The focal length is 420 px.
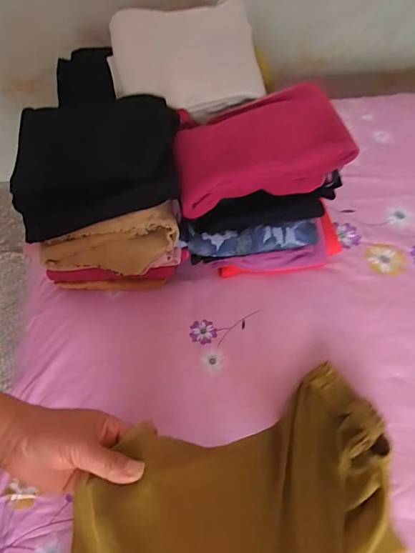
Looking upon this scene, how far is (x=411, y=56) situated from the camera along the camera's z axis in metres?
1.144

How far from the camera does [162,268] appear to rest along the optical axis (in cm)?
68.2

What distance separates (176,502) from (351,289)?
0.496m

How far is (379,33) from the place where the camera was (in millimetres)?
1067

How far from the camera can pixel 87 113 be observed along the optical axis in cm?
66.6

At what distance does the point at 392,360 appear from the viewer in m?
0.673

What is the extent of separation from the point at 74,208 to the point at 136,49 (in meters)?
0.284

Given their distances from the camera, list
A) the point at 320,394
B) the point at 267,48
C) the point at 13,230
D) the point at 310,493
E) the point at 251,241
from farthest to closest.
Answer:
1. the point at 13,230
2. the point at 267,48
3. the point at 251,241
4. the point at 320,394
5. the point at 310,493

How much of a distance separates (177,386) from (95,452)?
31.5cm

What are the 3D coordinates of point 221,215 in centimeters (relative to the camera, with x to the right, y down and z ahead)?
(2.2, -9.6, 66.3)

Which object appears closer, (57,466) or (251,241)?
(57,466)

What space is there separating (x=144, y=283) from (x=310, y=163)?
0.339 meters

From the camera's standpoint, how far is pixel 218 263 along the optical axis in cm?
75.0

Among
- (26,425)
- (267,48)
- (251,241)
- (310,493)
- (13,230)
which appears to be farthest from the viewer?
(13,230)

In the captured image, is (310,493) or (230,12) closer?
(310,493)

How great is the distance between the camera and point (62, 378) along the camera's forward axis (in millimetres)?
677

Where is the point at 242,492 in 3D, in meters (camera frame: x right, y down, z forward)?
(0.035, 0.217, 0.422)

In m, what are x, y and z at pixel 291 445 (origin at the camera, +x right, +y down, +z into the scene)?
(0.111, 0.223, 0.555)

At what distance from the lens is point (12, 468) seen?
1.173 ft

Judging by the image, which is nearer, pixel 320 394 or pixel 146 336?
pixel 320 394

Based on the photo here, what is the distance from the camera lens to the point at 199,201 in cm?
62.4

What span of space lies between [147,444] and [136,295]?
0.387 meters

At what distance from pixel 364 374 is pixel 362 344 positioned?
49 mm
